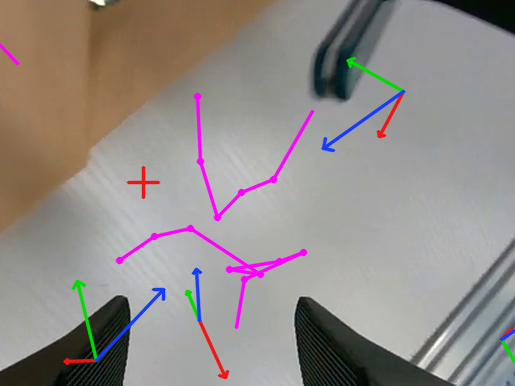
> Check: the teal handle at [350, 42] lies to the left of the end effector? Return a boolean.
False
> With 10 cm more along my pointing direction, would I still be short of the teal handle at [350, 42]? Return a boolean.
False
